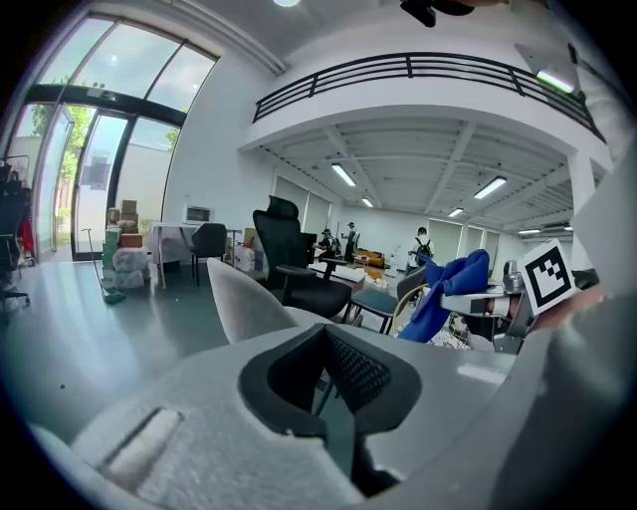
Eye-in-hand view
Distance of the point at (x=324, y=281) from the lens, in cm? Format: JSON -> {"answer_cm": 125.9}
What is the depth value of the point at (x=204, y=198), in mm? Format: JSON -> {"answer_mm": 2306}
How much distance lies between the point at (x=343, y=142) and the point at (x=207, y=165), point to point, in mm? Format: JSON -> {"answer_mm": 2508}
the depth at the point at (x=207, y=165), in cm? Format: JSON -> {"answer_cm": 215.6}
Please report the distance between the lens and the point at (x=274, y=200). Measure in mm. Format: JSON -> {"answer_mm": 1116}
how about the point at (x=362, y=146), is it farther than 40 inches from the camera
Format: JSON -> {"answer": true}
